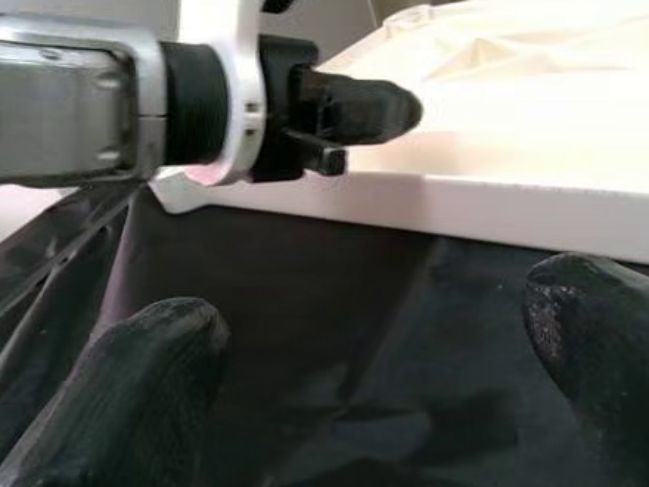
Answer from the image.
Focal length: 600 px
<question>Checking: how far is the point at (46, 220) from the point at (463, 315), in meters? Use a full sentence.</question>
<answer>The distance separating the point at (46, 220) and the point at (463, 315) is roughly 0.435 m.</answer>
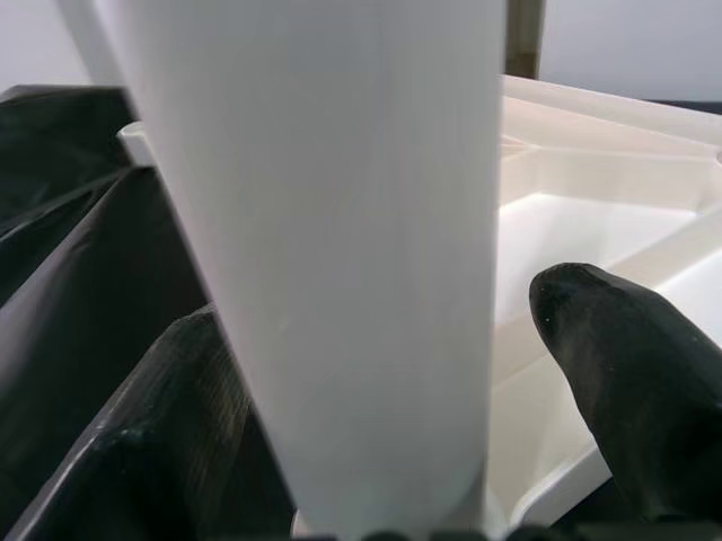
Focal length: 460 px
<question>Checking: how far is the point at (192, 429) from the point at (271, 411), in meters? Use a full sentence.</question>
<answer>The distance separating the point at (192, 429) and the point at (271, 411) is roughly 0.012 m.</answer>
